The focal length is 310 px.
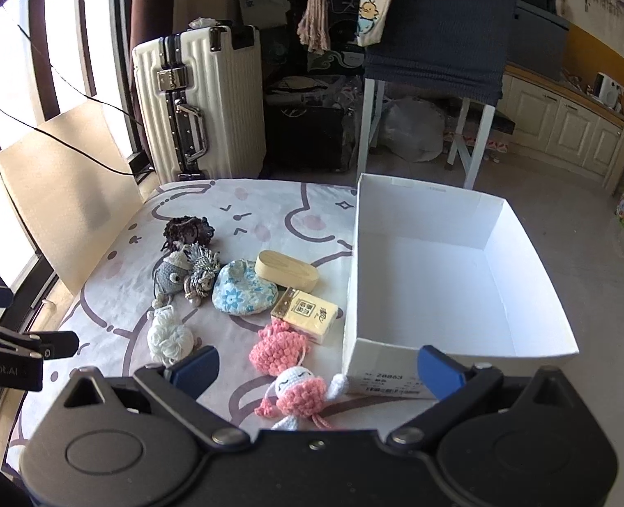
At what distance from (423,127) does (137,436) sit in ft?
4.16

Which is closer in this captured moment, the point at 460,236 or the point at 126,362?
the point at 126,362

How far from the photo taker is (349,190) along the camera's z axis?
2.114ft

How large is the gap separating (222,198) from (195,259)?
0.21 meters

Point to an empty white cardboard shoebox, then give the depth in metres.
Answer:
[433, 217], 0.499 metres

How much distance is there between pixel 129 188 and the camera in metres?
0.63

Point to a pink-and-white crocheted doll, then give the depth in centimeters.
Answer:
(299,392), 27.9 centimeters

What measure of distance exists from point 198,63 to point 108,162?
0.953ft

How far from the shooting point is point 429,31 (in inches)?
21.79

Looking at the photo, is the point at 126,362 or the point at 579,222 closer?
the point at 126,362

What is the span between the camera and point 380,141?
1203mm

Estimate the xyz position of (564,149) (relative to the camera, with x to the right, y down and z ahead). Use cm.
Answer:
(147.7, -65.1, 127.0)

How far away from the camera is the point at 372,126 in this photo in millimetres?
1009

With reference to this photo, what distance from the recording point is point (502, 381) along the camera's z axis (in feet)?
0.24

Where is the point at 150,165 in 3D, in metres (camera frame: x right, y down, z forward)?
(-0.498, -0.277, 0.823)

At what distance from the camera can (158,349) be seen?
33.4 centimetres

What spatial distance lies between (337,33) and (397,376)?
1440 mm

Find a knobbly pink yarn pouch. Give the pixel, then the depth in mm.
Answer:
(275,349), 321 mm

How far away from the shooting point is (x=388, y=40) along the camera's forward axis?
0.60 metres

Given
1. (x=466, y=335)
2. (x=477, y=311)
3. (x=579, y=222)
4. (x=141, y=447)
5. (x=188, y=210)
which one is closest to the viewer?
(x=141, y=447)
